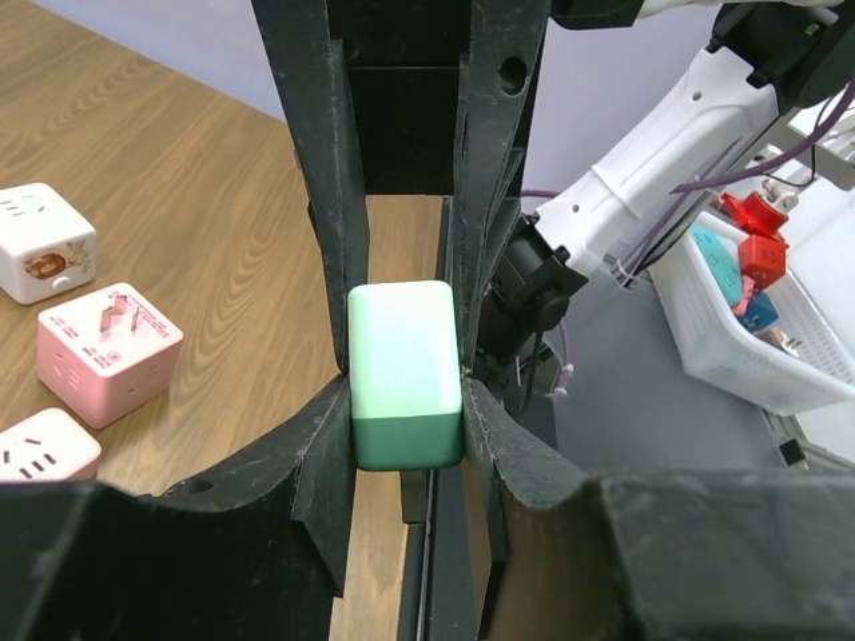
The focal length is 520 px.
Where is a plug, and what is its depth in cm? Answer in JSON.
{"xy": [108, 347], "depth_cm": 31.4}
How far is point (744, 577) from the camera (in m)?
0.03
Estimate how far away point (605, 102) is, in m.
0.69
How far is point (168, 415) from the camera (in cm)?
36.7
